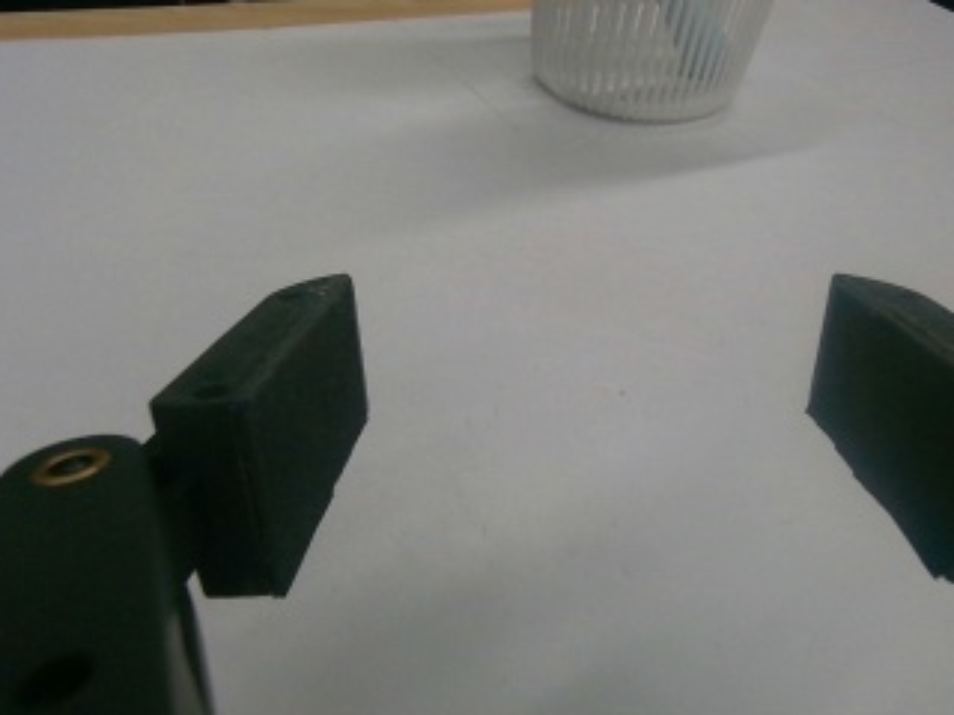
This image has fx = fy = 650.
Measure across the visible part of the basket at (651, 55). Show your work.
Actual size ≈ 12.0 cm
Edges: (532, 61), (749, 61)
Size in the image = 749 − 532 = 217 px
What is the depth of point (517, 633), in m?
0.152
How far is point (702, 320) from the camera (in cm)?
24.5
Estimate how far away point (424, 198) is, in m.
0.274
